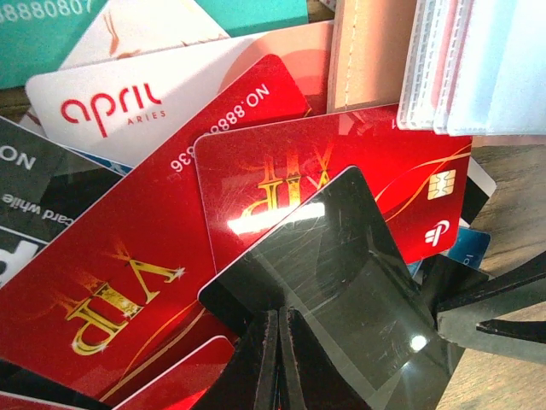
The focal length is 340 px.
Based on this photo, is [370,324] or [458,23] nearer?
[458,23]

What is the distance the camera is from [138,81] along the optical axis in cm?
7.2

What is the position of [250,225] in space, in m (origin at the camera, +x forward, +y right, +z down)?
(0.083, -0.007, 0.004)

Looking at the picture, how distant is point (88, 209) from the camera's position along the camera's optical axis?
0.071 metres

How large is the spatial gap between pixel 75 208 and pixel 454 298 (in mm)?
130

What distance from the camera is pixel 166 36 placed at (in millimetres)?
72

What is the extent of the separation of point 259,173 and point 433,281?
0.084 m

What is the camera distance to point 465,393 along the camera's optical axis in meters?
0.167

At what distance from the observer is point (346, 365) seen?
114 millimetres

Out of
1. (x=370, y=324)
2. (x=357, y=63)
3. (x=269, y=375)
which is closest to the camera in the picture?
(x=269, y=375)

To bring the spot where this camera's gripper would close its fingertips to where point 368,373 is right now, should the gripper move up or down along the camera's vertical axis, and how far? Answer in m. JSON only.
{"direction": "down", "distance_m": 0.026}

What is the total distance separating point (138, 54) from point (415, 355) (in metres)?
0.138

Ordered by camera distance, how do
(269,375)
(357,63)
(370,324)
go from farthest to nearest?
1. (370,324)
2. (357,63)
3. (269,375)

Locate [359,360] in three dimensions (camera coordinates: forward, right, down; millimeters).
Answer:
(116, 29, 53)

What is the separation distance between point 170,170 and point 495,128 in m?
0.082

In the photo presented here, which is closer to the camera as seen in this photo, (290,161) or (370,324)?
(290,161)

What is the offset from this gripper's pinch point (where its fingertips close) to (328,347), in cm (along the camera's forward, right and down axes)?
(1.3, 1.6, 1.0)

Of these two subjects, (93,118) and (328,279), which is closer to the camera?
(93,118)

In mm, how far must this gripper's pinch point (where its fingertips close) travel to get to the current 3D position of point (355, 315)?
28

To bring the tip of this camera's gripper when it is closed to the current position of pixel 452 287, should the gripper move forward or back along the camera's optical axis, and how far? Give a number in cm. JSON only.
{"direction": "forward", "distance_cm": 3.4}

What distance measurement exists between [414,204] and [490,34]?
0.157ft

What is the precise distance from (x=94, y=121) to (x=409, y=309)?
11.3 centimetres

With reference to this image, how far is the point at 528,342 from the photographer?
0.124 m

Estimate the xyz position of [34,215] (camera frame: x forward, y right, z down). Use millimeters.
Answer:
(68, -50, 2)

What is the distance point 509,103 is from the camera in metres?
0.085

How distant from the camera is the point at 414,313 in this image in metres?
0.120

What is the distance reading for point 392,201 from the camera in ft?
0.325
